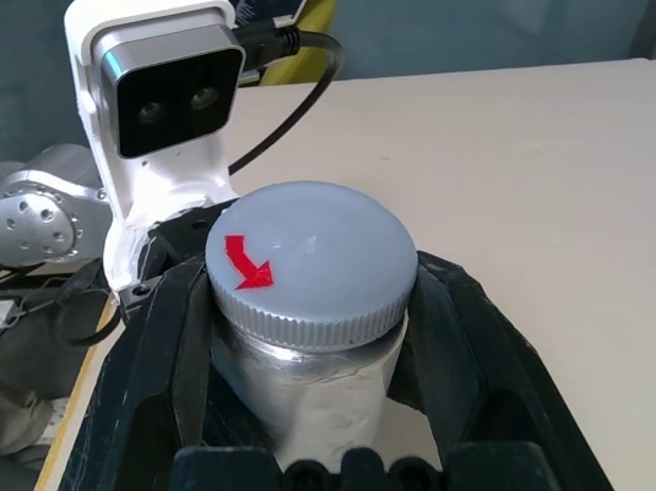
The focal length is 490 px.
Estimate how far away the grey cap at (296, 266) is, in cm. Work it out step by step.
Physical size ≈ 5.0 cm
Opposite edges: (207, 266), (416, 266)
Size in pixels = 416 − 207 = 209 px
Depth = focal length × physical size / size in pixels = 490 × 5.0 / 209 = 11.7 cm
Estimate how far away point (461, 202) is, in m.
0.452
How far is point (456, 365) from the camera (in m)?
0.092
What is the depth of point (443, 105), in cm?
63.1
